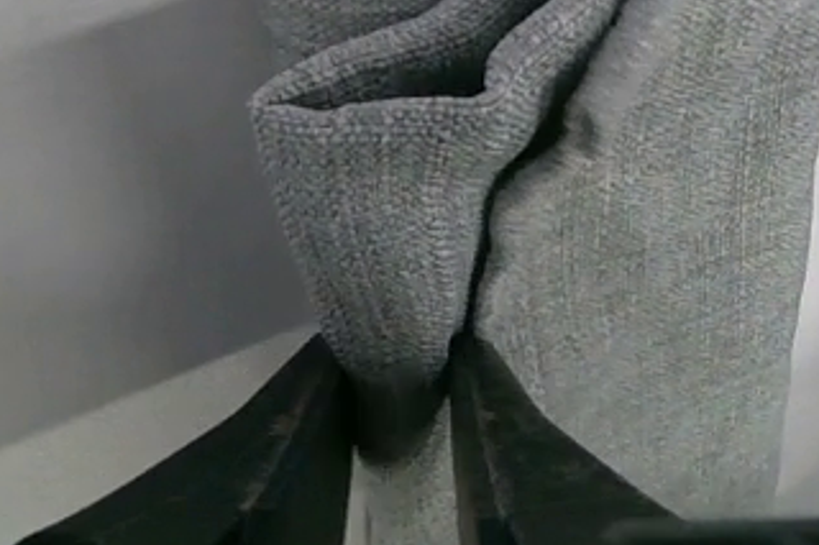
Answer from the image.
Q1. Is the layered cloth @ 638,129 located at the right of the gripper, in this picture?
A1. Yes.

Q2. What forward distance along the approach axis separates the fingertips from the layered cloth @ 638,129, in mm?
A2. Approximately 20mm.

